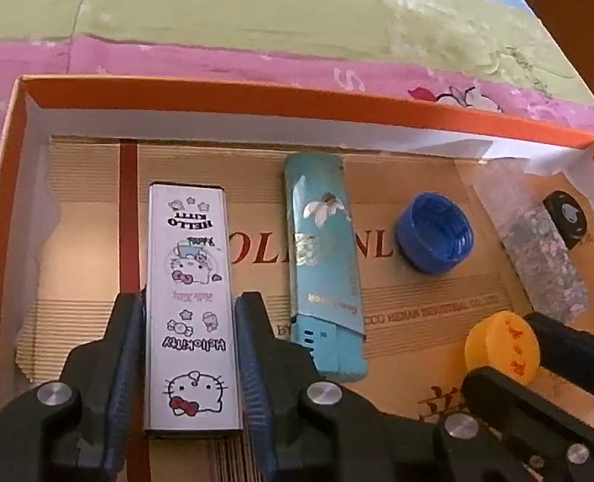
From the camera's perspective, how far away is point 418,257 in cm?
16.5

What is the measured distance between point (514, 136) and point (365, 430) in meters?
0.179

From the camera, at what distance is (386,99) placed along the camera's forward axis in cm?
16.6

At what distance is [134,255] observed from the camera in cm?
13.6

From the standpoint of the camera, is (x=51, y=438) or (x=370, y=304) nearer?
(x=51, y=438)

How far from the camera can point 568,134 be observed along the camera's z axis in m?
0.218

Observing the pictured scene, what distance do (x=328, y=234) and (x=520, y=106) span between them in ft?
0.677

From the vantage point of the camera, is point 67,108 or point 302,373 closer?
point 302,373

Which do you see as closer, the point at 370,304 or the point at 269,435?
the point at 269,435

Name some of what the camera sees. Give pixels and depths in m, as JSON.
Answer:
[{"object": "orange cap", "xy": [503, 342], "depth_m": 0.144}, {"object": "white cartoon-printed box", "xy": [193, 300], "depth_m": 0.124}, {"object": "orange-rimmed cardboard tray", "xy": [299, 99], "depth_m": 0.155}]

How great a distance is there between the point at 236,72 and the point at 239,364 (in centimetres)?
13.1

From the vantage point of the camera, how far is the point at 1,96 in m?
0.145

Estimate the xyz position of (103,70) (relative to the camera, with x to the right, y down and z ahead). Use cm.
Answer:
(-7.9, -7.1, 16.9)

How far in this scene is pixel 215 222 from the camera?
0.454ft

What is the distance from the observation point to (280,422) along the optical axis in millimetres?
80

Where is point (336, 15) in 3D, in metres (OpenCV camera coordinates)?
(0.028, -0.129, 0.244)

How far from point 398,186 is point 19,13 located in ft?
0.637

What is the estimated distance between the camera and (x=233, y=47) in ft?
0.660
